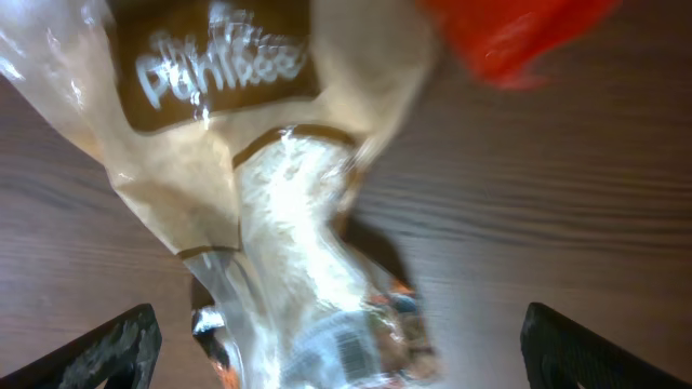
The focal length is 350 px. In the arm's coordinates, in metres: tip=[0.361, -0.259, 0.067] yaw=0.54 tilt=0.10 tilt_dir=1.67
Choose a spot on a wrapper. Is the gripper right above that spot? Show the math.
Wrapper: pixel (234, 101)
Going straight down, the gripper lands at: (338, 240)
Error right in the picture ~ -0.034 m
Error up in the picture ~ 0.054 m
Picture right, in the arm's axes = (cos(yaw), sin(yaw)) = (cos(0.54), sin(0.54)) = (0.858, 0.514)
Picture up, in the arm's axes = (-sin(yaw), cos(yaw)) = (-0.514, 0.858)
Move = error right * picture right + error up * picture up = -0.034 * (0.858, 0.514) + 0.054 * (-0.514, 0.858) = (-0.057, 0.029) m
New position = tip + move = (0.361, -0.259) + (-0.057, 0.029) = (0.304, -0.230) m
Length of the move = sqrt((-0.057)**2 + 0.029**2) = 0.064 m
Lined up (within 0.02 m)? 0.064 >= 0.02, so no
